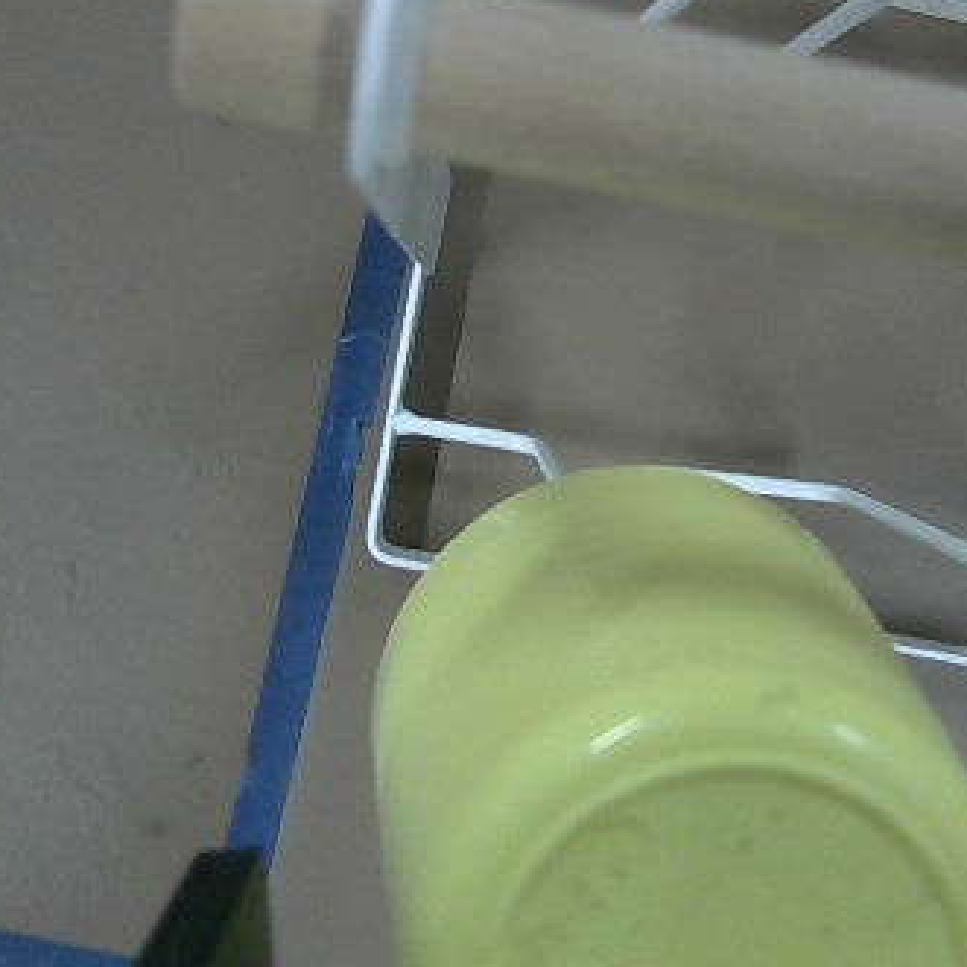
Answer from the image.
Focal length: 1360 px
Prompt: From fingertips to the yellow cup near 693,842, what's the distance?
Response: 1.9 in

